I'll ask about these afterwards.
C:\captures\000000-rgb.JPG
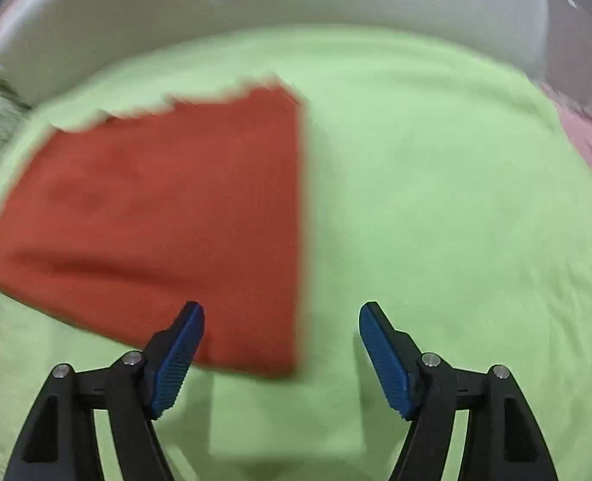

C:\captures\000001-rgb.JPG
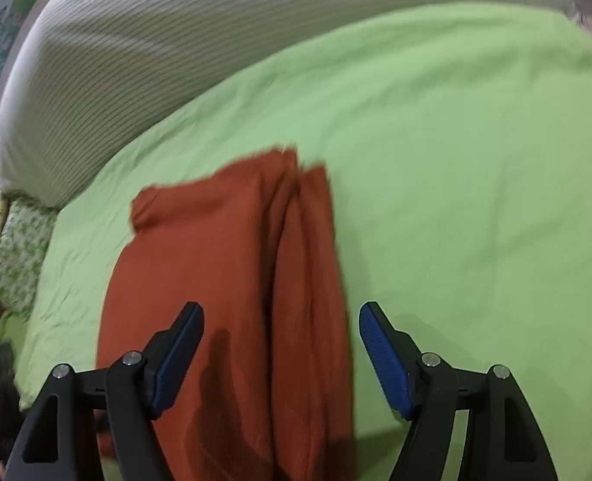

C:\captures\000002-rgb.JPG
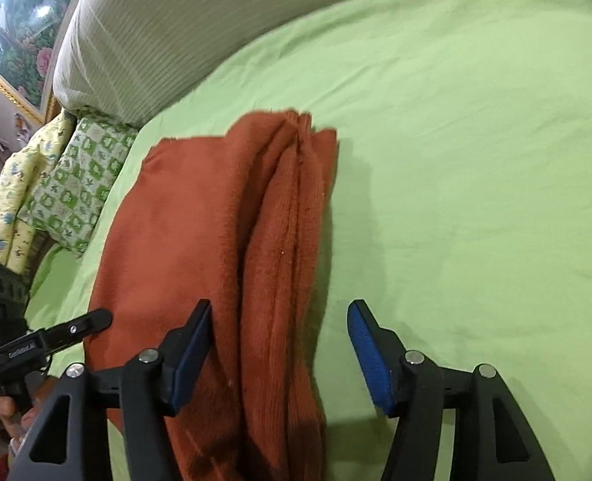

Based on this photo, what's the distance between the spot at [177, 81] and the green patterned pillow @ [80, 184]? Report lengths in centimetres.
33.5 cm
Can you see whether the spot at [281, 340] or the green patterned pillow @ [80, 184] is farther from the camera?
the green patterned pillow @ [80, 184]
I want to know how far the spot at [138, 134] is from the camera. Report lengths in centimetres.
46.0 cm
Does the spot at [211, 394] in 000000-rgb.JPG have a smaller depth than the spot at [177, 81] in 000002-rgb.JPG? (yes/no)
yes
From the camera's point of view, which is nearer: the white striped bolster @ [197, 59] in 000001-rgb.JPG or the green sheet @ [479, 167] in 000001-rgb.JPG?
the green sheet
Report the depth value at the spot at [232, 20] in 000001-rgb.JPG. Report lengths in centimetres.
23.4 cm
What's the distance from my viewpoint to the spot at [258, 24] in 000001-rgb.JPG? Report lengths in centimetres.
24.3 cm
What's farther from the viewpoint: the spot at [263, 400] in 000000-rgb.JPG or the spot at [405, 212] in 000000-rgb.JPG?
the spot at [405, 212] in 000000-rgb.JPG
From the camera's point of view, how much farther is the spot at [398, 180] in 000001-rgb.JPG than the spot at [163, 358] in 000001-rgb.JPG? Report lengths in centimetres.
10.0 cm
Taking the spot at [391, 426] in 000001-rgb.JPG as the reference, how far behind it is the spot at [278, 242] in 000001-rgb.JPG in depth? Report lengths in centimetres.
5.1 cm
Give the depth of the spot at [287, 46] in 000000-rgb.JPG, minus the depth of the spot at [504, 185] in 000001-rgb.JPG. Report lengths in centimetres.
16.2 cm
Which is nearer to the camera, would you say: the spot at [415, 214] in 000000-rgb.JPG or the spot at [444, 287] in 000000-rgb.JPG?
the spot at [444, 287] in 000000-rgb.JPG
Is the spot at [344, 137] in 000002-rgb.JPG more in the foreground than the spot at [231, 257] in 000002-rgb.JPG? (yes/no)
no
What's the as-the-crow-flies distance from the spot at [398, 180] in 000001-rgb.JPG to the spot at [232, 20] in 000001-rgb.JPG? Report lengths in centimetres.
27.2 cm
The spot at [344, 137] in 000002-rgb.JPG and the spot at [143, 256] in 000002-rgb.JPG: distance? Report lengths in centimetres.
16.5 cm
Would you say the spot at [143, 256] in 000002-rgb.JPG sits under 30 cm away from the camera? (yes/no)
yes
